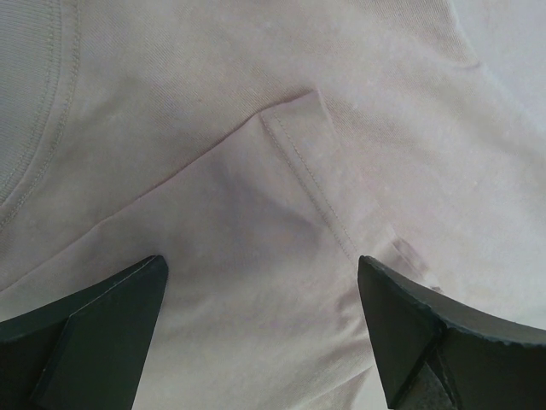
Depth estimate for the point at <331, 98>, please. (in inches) approx. 6.0 in
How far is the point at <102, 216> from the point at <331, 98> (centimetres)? approx. 11.2 cm
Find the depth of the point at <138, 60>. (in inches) approx. 4.9 in
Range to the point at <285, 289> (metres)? approx. 0.171 m
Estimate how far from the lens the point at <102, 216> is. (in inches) approx. 5.4 in
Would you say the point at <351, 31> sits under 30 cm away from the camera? yes
